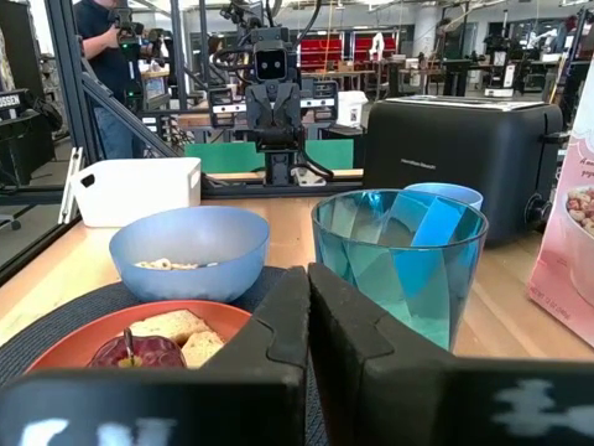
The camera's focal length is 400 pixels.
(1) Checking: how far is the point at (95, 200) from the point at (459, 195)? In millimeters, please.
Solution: The distance is about 523mm.
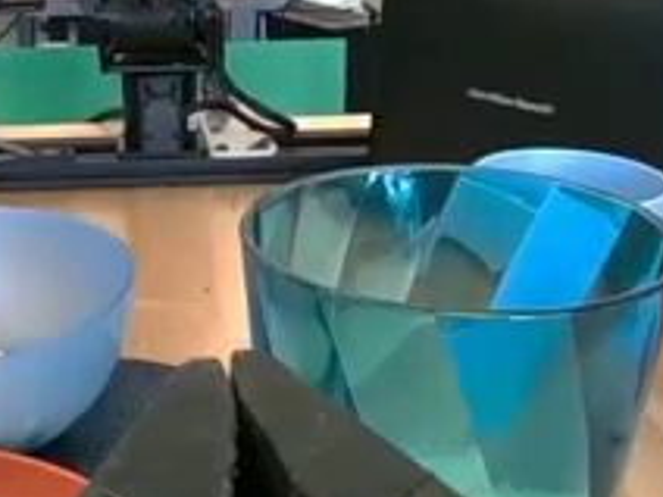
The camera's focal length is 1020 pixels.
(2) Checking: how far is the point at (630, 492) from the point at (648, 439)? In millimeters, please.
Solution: The distance is about 44mm.
